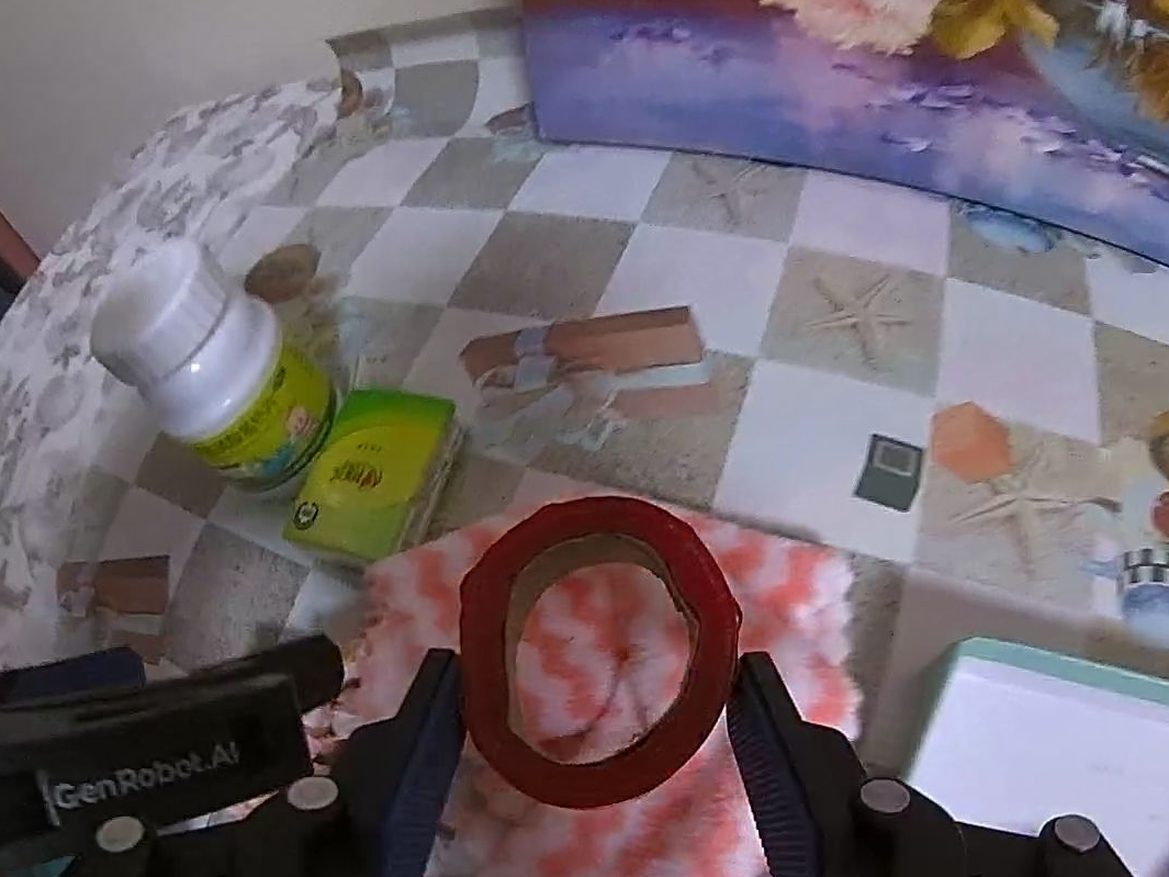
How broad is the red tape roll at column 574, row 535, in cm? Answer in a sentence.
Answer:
To fit around the red tape roll at column 574, row 535, the fingers should spread 4.9 centimetres.
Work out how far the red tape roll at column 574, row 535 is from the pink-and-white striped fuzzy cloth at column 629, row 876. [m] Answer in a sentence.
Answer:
Between the red tape roll at column 574, row 535 and the pink-and-white striped fuzzy cloth at column 629, row 876, the distance is 0.091 metres.
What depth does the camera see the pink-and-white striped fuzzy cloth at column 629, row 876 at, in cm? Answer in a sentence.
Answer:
Along the camera's viewing axis, the pink-and-white striped fuzzy cloth at column 629, row 876 is 14.8 centimetres out.
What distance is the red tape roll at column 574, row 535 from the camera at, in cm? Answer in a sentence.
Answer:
The distance between the lens and the red tape roll at column 574, row 535 is 12.8 centimetres.
